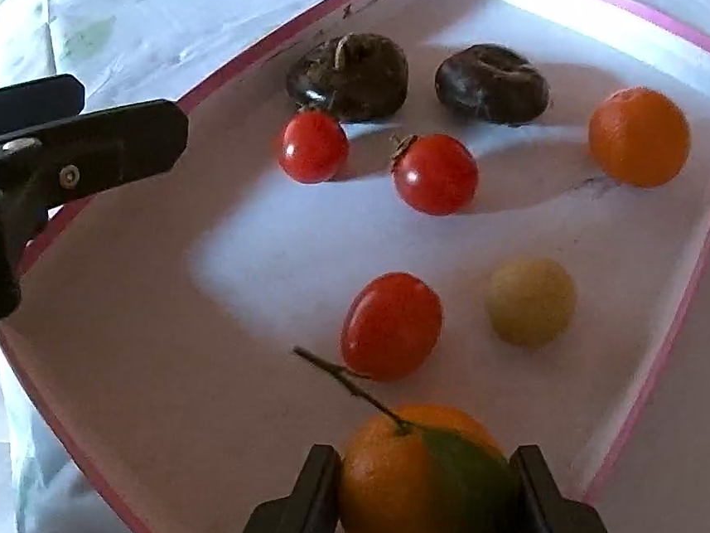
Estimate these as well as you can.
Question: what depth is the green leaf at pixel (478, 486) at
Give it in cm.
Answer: 9cm.

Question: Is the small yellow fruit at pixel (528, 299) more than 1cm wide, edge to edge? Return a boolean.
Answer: True

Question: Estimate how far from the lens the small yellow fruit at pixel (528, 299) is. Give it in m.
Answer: 0.14m.

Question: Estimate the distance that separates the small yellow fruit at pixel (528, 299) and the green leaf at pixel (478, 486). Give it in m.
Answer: 0.06m.

